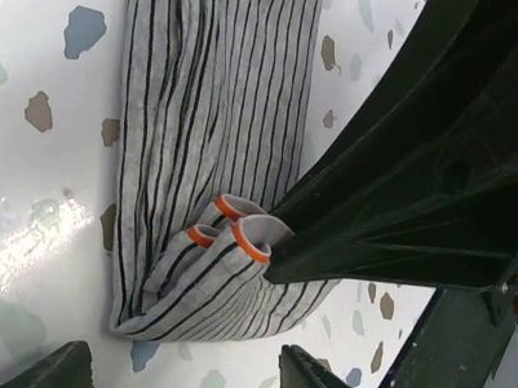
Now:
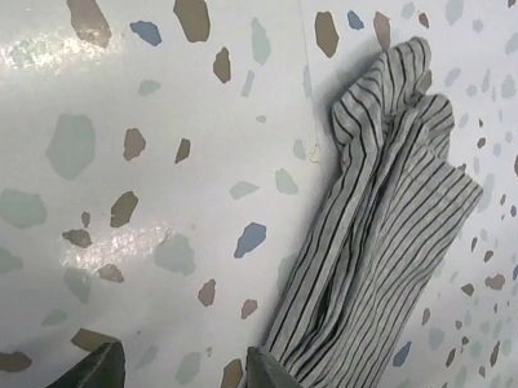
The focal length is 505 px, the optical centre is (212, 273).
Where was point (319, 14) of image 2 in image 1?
out of view
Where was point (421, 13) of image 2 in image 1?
out of view
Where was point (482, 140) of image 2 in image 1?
out of view
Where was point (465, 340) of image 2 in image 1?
hidden
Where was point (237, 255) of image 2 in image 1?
[69, 55]
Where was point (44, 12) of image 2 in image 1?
out of view
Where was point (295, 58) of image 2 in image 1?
out of view
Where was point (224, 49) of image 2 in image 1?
out of view
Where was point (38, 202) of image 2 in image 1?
out of view
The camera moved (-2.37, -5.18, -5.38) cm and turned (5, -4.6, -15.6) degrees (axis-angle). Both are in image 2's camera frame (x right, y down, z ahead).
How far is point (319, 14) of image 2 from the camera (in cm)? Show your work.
In image 1: out of view, so can't triangulate
Depth ≈ 21.5 cm
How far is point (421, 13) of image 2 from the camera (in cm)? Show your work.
In image 1: out of view, so can't triangulate
Depth ≈ 25.6 cm
